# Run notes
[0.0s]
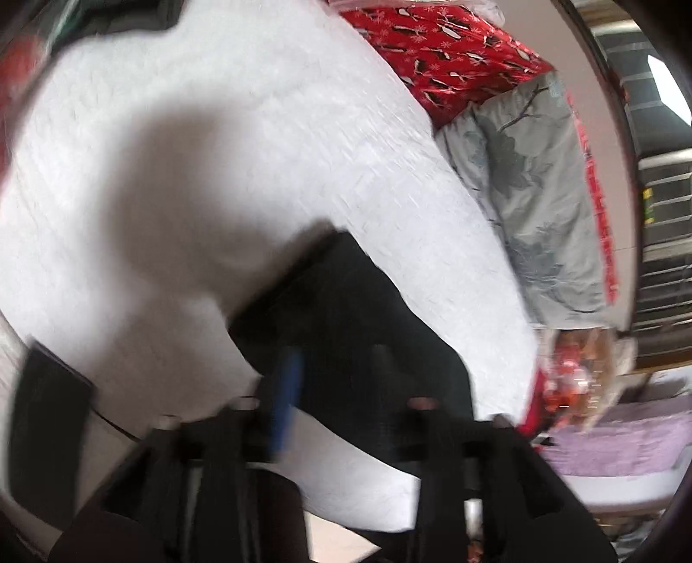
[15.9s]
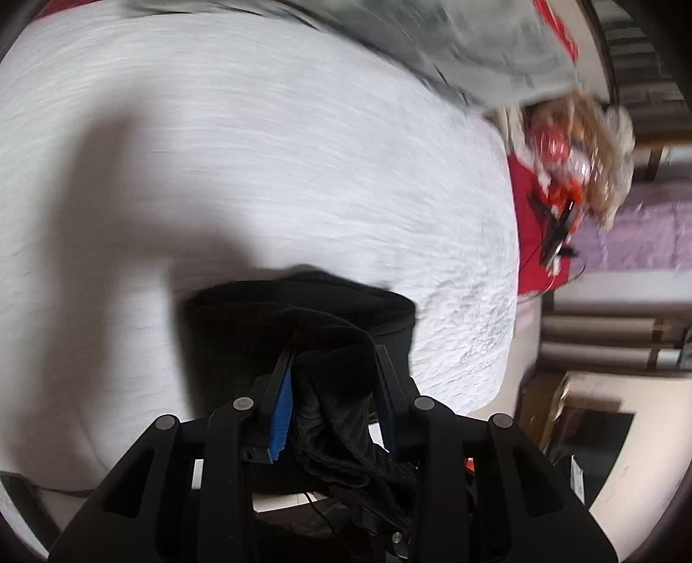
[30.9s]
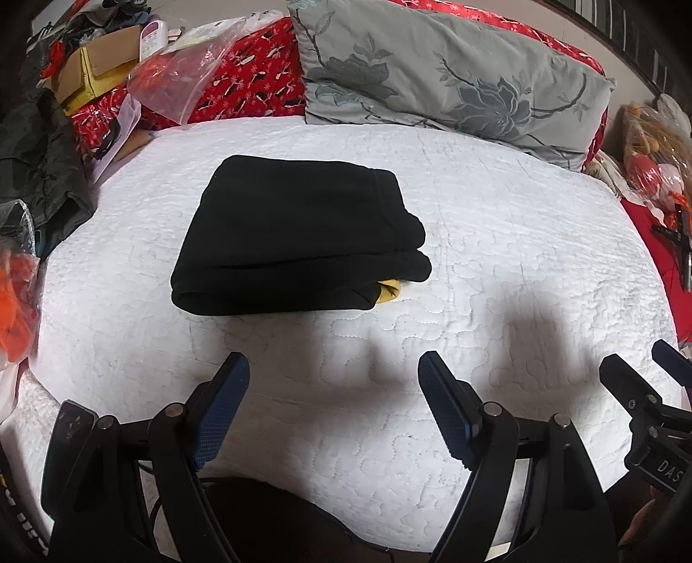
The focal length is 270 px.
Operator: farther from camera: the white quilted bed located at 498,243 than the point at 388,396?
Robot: yes
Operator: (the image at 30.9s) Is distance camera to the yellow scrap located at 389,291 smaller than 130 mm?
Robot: no
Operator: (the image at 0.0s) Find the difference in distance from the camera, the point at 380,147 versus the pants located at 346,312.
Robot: About 69 mm.
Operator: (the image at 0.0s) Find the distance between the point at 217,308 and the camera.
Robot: The point at 217,308 sits about 173 mm away.
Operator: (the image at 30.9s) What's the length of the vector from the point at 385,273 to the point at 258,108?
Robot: About 570 mm, straight-line.
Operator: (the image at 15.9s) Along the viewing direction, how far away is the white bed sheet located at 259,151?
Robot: Looks like 184 mm.
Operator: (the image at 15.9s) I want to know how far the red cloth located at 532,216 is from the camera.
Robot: Looks like 559 mm.
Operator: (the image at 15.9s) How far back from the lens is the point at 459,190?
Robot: Estimated at 328 mm.
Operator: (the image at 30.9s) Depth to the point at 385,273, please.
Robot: I'd say 177 mm.
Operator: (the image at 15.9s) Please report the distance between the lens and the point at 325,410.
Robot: Estimated at 111 mm.
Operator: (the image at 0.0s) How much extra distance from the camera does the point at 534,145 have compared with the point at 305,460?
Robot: Close to 100 mm.
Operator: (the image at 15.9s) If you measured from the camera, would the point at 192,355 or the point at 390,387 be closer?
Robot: The nearer one is the point at 390,387.
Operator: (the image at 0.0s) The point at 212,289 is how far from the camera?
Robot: Depth: 172 mm.
